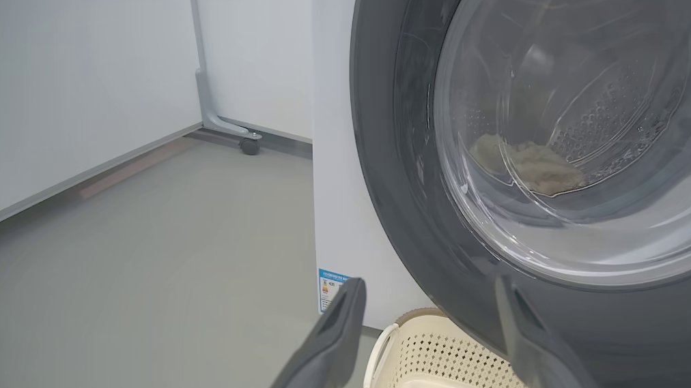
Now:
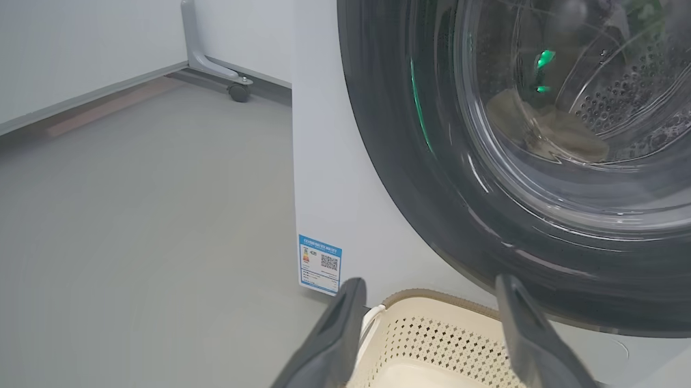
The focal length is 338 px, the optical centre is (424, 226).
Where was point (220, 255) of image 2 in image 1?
[245, 293]
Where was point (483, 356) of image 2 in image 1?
[488, 365]
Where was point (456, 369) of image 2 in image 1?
[465, 380]
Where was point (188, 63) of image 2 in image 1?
[203, 124]
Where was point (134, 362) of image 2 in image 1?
out of view
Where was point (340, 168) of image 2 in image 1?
[352, 209]
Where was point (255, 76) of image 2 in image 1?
[264, 131]
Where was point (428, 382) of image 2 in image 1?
out of view
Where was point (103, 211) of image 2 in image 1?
[139, 262]
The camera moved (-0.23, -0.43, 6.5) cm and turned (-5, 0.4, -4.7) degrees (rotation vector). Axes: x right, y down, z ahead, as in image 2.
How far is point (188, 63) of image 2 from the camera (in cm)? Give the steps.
Same point in image 1: (203, 124)
Lens distortion: too large to triangulate
Depth by eye ≈ 80.1 cm
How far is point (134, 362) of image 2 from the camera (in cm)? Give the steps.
Same point in image 1: out of view, so can't triangulate
Depth by eye ≈ 37.7 cm
